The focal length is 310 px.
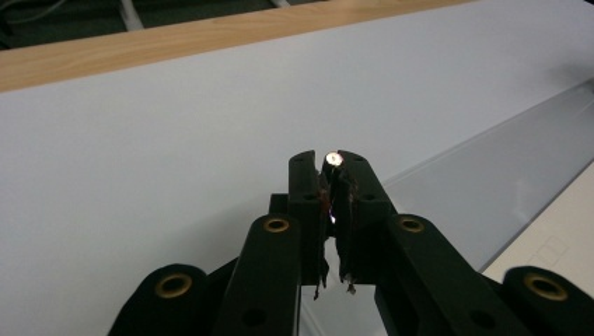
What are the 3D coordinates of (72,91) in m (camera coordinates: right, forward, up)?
(-0.146, 0.196, 0.050)

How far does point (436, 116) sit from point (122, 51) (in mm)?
263

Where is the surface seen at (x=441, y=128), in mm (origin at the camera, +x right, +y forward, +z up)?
(102, 214, 28)

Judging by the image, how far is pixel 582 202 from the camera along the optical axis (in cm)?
18.5

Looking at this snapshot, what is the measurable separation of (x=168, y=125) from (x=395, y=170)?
141 mm

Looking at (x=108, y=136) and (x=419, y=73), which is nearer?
(x=108, y=136)

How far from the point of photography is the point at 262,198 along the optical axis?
0.530ft

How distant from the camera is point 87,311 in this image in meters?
0.12

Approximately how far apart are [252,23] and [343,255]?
29.5cm

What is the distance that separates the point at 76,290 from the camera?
0.12 metres

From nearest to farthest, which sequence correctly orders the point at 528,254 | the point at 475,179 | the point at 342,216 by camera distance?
the point at 342,216
the point at 528,254
the point at 475,179

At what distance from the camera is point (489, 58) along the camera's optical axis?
0.939 ft

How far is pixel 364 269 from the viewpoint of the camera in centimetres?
8.2

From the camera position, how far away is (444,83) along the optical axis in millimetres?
250

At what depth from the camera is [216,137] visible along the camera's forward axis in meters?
0.18

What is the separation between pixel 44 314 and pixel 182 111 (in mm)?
124

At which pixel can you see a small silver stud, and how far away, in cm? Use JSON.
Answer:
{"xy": [335, 160], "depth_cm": 9.9}
